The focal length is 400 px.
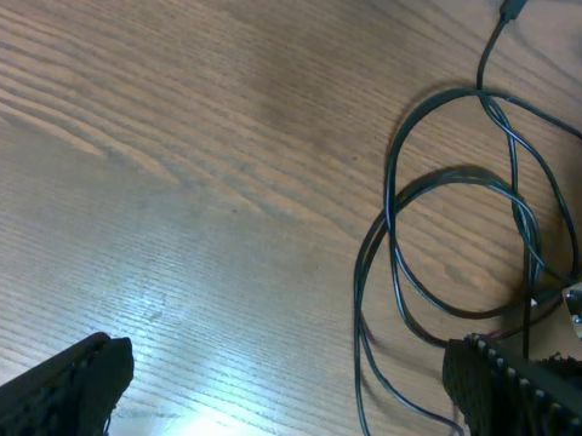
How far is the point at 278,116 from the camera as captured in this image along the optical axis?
326 mm

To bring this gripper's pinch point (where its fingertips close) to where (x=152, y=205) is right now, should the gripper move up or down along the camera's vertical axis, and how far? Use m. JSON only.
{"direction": "up", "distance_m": 0.044}

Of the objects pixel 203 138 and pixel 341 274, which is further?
pixel 341 274

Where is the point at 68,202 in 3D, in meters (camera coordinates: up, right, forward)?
(0.012, -0.174, 0.306)

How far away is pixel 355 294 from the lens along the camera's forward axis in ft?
1.120

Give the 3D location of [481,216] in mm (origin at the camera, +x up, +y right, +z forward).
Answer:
(2, 173, 355)

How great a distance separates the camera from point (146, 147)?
12.28 inches

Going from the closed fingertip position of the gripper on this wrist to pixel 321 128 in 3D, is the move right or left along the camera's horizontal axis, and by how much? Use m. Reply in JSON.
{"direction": "right", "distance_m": 0.027}

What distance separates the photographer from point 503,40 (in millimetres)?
350

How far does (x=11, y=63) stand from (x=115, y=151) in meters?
0.100

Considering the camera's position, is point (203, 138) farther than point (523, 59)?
No

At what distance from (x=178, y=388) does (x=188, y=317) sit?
0.060m

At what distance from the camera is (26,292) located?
30.5 centimetres

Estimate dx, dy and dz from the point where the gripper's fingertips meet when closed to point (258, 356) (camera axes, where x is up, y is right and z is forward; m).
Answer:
(-0.084, -0.026, 0.238)

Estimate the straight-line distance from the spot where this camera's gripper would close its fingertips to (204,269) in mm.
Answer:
238

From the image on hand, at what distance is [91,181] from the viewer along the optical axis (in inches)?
12.10

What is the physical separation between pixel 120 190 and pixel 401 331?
267mm

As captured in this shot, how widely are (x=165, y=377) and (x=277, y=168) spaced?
19.5 centimetres

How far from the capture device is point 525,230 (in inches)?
14.21

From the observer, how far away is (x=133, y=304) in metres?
0.317

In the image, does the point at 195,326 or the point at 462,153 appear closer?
the point at 195,326

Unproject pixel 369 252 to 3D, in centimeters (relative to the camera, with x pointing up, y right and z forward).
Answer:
(-3.0, 6.7, 34.1)

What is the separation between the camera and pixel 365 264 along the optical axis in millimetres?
340

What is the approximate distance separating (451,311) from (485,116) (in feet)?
0.584

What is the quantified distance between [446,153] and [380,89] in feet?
0.269
